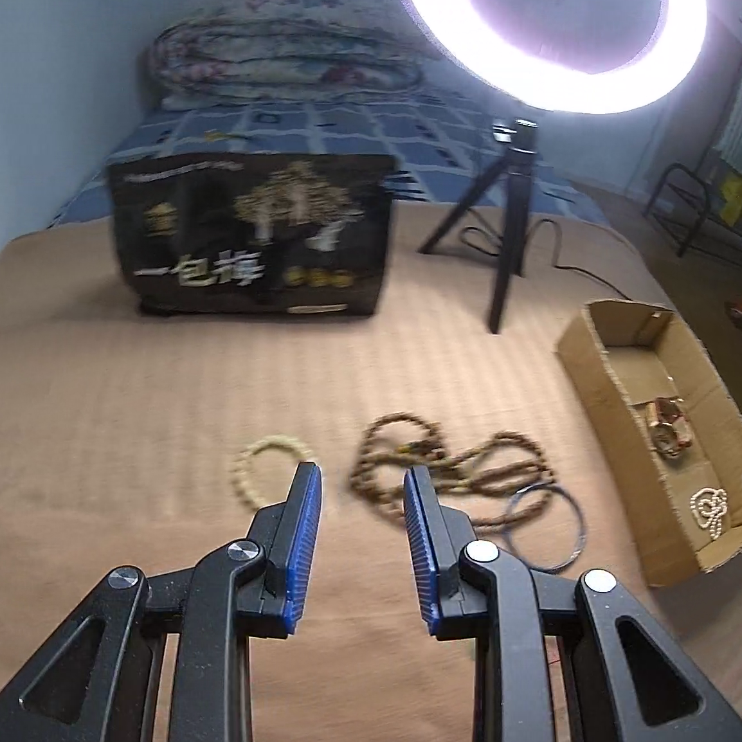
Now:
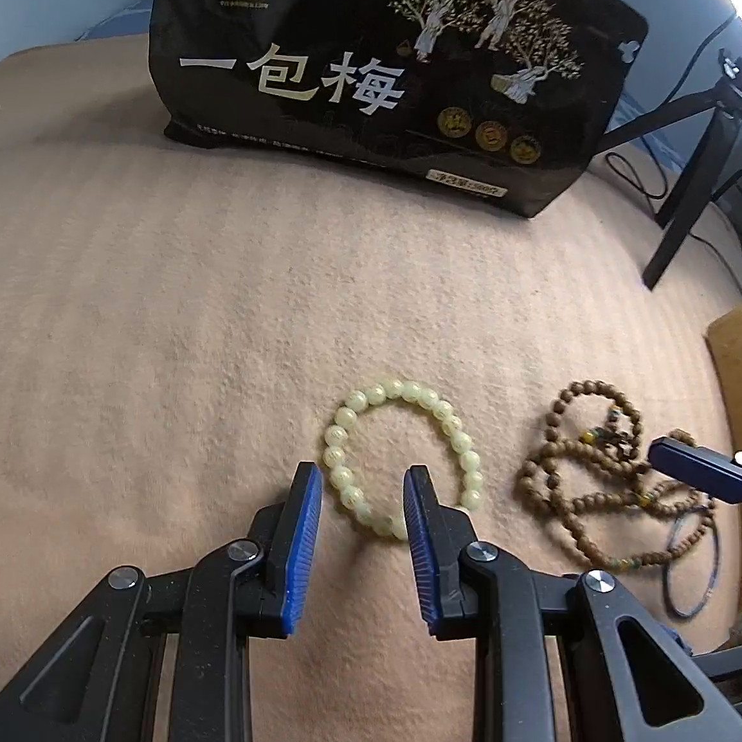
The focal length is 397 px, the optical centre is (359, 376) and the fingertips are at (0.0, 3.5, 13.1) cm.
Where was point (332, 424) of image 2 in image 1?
[239, 461]
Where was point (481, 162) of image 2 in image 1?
[320, 293]
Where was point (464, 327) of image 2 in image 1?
[313, 400]
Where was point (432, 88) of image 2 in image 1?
[277, 259]
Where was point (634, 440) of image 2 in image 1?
[442, 444]
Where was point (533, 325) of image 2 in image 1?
[363, 388]
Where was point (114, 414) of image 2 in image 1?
[132, 470]
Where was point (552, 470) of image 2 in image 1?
[366, 470]
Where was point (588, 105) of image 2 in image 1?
[377, 232]
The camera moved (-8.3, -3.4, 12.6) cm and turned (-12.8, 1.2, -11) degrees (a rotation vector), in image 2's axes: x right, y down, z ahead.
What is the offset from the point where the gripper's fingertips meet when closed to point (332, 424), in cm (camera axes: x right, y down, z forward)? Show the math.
Match in image 1: (239, 461)
Lens distortion: too large to triangulate
Estimated depth ~ 13.9 cm
Right of the camera = (x - centre x) * depth / focal length = (332 - 359) * 13.9 / 397 = -0.9 cm
Down from the camera = (y - centre y) * depth / focal length = (424 - 376) * 13.9 / 397 = 1.7 cm
From the fingertips = (right, down, depth) - fingertips = (-0.9, 1.7, 13.9) - (0.0, 3.5, 13.1) = (-0.9, -1.8, 0.8) cm
Between the fingers? maybe
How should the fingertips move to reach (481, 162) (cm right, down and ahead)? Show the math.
Match in image 1: (320, 293)
Lens distortion: too large to triangulate
Estimated depth ~ 17.8 cm
Right of the camera ~ 6.3 cm
Down from the camera ~ -11.1 cm
From the fingertips = (right, down, depth) - fingertips = (6.3, -11.1, 17.8) - (0.0, 3.5, 13.1) = (6.3, -14.6, 4.7) cm
Between the fingers? no
